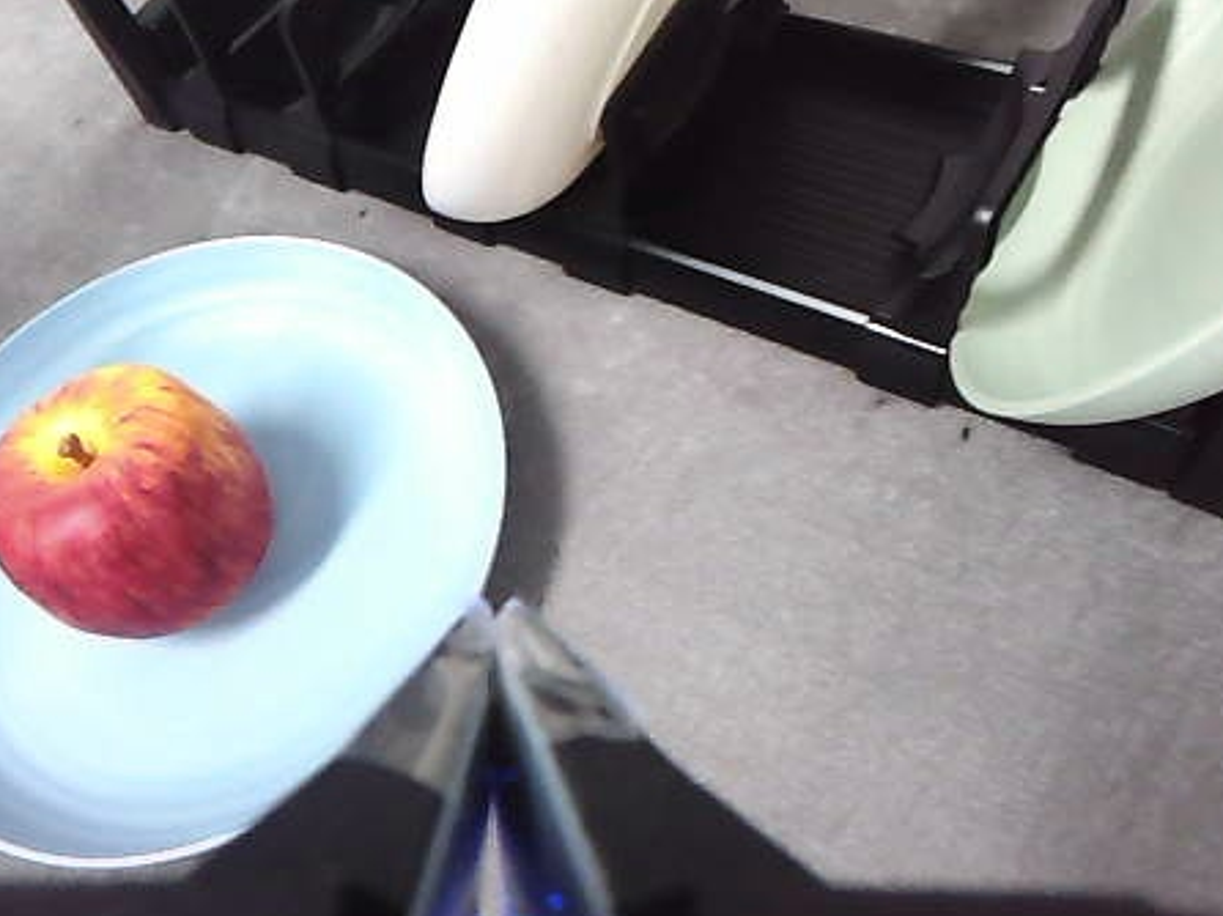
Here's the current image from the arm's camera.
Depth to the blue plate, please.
0.352 metres from the camera.
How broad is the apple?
About 0.074 metres across.
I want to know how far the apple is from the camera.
0.315 metres from the camera.
